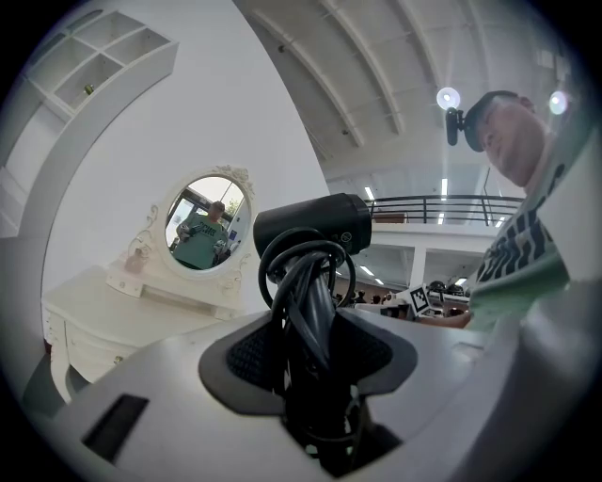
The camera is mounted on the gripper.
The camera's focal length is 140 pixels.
1. Work out how far the surface at <197, 205> is from the camera's viewpoint.
around 0.685 m
2. How much distance separates the camera from the surface at <397, 127>?
around 3.322 m
3. I'd like the distance from the camera to the surface at <306, 313>.
around 0.088 m
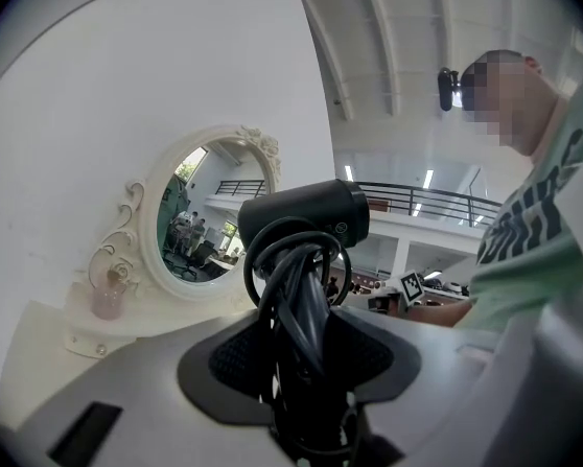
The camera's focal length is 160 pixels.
4. Work out how far the surface at <315, 242> is from the camera's viewpoint.
around 0.111 m
5. How much distance separates the camera from the surface at <376, 145>?
around 4.394 m
6. I'd like the distance from the camera to the surface at <425, 170>.
around 4.102 m
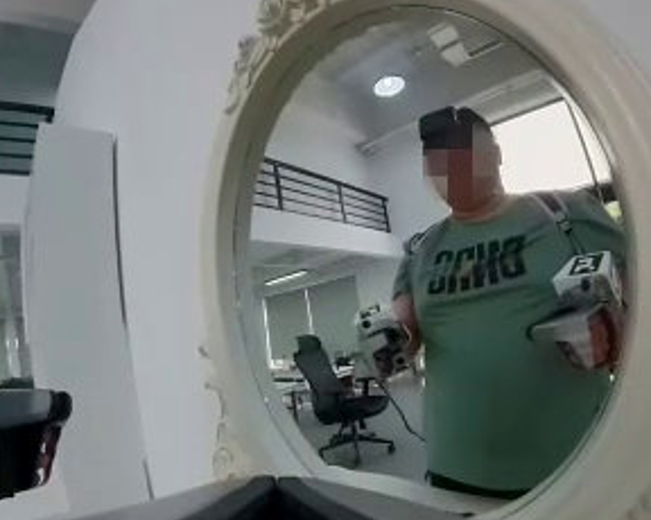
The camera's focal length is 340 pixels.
7. Work out how far the surface at <157, 272> is from the camera's viewpoint.
around 0.735 m
8. How much distance separates the camera from the surface at <139, 466>?
around 0.791 m
9. I'd like the distance from the camera to the surface at <64, 252>.
around 0.810 m
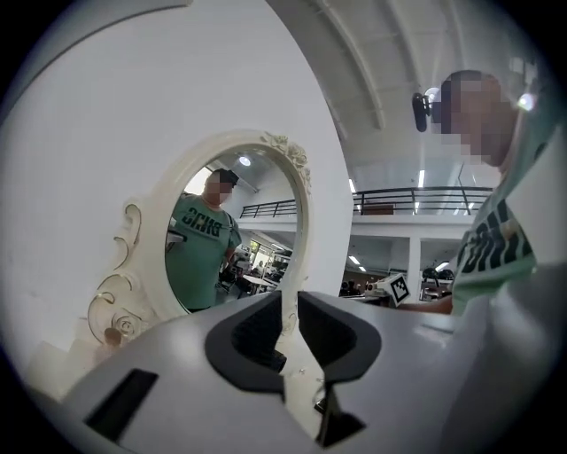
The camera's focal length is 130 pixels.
10. Work out how far the surface at <305, 289> is from the camera's viewpoint.
around 0.560 m
11. How much distance separates the camera from the surface at <323, 310>?
around 0.074 m
12. I'd like the distance from the camera to the surface at <388, 165>.
around 3.996 m
